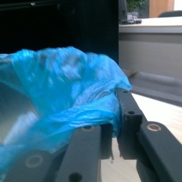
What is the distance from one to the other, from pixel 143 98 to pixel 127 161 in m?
0.278

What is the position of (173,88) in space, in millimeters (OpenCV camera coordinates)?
(1008, -33, 1983)

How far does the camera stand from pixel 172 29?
57.72 inches

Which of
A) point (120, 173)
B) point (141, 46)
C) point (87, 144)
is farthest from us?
point (141, 46)

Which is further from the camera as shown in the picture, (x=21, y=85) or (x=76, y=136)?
(x=21, y=85)

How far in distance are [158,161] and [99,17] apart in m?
1.507

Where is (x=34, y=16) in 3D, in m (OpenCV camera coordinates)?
(-0.484, -0.642, 1.422)

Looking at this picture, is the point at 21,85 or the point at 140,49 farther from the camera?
the point at 140,49

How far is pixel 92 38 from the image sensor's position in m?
1.497

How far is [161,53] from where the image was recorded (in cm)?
167.2

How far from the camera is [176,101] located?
1733 millimetres

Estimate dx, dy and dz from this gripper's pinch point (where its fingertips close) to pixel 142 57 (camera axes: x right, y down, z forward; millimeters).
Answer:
(571, -391, 1747)

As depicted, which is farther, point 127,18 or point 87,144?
point 127,18

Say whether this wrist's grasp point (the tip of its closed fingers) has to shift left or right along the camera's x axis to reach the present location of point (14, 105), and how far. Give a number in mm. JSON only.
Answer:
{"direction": "left", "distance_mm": 69}

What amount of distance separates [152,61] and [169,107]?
1379 millimetres

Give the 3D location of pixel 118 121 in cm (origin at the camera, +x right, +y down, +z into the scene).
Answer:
(1.4, 1.6, 8.3)

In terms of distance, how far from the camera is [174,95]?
1.855m

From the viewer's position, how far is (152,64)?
180.3cm

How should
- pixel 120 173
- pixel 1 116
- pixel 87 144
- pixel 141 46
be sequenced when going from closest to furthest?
pixel 87 144 → pixel 1 116 → pixel 120 173 → pixel 141 46

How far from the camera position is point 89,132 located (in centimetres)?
7.0

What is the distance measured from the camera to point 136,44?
1847mm

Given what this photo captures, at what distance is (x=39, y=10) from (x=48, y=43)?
0.290 meters

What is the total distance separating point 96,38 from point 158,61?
731 mm

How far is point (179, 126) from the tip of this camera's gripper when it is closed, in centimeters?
41.7

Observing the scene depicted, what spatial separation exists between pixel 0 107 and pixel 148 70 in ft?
6.315

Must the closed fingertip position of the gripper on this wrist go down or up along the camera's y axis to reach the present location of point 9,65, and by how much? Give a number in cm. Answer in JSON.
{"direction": "up", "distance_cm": 2.5}

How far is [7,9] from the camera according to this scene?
1.266 metres
